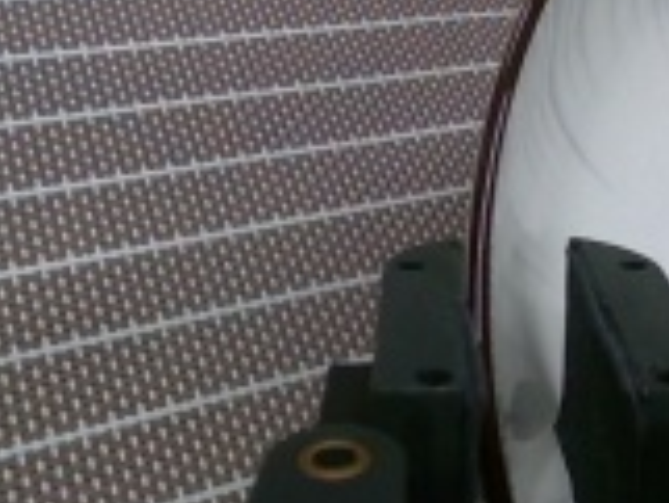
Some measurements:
<question>Checking: how far is the spot at [60, 488] from the spot at [135, 68], in cm? Leave out the unit.</question>
<answer>7.1</answer>
<question>dist the spot at [571, 35] to the spot at [209, 259], in cm? Leave out the unit.</question>
<answer>6.5</answer>
<question>Distance to the spot at [135, 68] exceeds distance to the spot at [633, 293] by how much, in cm? Leave out the unit.</question>
<answer>7.1</answer>
<question>If you measured from the camera, would the spot at [60, 488] or the spot at [209, 259] be closer?</question>
<answer>spot at [60, 488]</answer>
<question>Now find how far the spot at [388, 180] is from the spot at [633, 293]. Report lengths in cm. Leave out the unit.</question>
<answer>7.5</answer>
<question>From the camera, how far is the spot at [130, 193], in cm? Leave out the unit.</question>
<answer>14.5</answer>
<question>Is the spot at [571, 35] set back farther from the camera than the spot at [388, 180]?</question>
<answer>No</answer>
